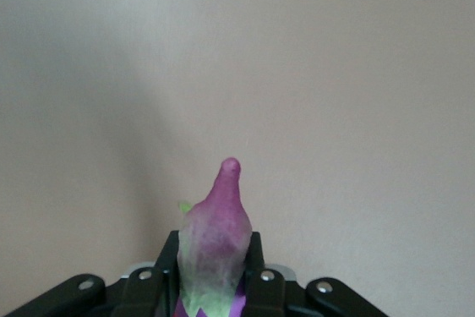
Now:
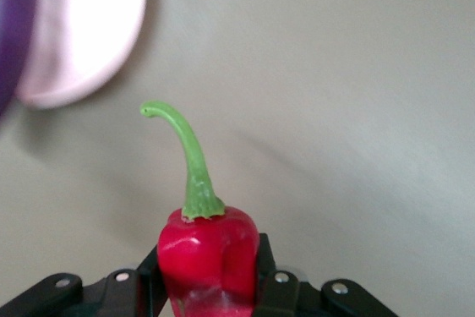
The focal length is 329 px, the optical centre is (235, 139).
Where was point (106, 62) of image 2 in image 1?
out of view
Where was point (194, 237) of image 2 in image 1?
moved
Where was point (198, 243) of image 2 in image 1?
moved
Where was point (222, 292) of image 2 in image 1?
moved
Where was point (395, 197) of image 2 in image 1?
[271, 87]
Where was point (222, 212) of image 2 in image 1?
moved
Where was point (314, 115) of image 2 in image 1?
out of view
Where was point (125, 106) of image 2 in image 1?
out of view
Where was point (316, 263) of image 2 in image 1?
[173, 126]
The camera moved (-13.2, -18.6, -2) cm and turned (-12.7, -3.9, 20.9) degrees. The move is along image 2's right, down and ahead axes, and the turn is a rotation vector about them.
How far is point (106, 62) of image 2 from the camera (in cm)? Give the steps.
Match in image 1: out of view, so can't triangulate
Depth by eye ≈ 26.7 cm
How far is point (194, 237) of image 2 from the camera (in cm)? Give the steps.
Match in image 1: it moved, so can't triangulate
Depth by eye ≈ 12.4 cm
